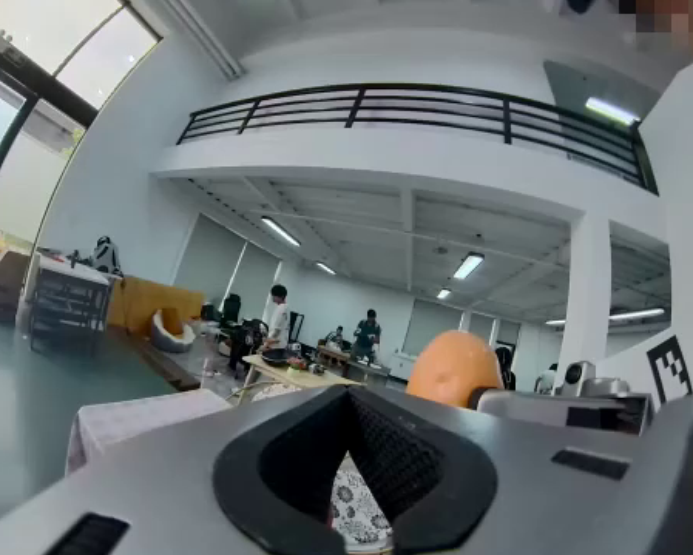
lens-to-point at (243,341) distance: 3.4 meters
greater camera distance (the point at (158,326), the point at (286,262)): the point at (286,262)
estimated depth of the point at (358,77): 2.2 meters
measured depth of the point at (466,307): 5.2 meters
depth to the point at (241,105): 2.7 meters
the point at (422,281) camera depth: 5.3 meters
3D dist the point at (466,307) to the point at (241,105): 6.0 meters
